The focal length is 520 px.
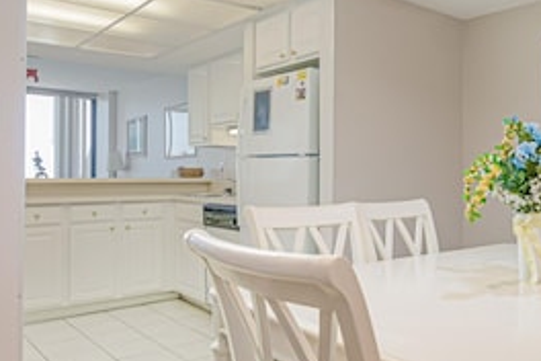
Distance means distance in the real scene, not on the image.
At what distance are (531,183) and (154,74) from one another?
5240mm

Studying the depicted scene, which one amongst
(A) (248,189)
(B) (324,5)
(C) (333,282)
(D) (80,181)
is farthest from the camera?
(D) (80,181)

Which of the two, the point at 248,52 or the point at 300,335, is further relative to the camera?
the point at 248,52

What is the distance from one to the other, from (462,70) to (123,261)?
3.04m

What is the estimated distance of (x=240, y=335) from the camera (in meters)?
1.01

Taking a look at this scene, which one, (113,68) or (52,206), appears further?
(113,68)

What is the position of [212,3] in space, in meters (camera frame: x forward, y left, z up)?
(3.52, 0.34, 1.16)

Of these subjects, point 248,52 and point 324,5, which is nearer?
point 324,5

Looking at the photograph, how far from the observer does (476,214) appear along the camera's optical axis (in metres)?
1.47

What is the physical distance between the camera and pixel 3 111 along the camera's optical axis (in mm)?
1973

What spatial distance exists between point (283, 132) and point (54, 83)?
12.7 feet

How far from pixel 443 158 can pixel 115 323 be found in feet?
8.70

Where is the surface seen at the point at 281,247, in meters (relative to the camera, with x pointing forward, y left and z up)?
(1.92, -0.06, -0.25)

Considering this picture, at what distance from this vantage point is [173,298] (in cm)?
466

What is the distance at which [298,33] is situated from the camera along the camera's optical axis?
3237 millimetres

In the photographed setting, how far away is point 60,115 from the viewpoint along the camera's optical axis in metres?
6.44

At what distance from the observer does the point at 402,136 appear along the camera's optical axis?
3173mm

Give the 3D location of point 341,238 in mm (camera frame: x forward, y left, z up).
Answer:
(1919, -282, -222)

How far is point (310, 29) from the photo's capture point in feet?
10.3

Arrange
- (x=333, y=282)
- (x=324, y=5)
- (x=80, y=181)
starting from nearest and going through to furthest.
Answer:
(x=333, y=282), (x=324, y=5), (x=80, y=181)

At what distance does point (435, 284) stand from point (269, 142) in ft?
6.53

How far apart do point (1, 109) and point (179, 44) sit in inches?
110

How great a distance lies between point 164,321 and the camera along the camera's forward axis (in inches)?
157
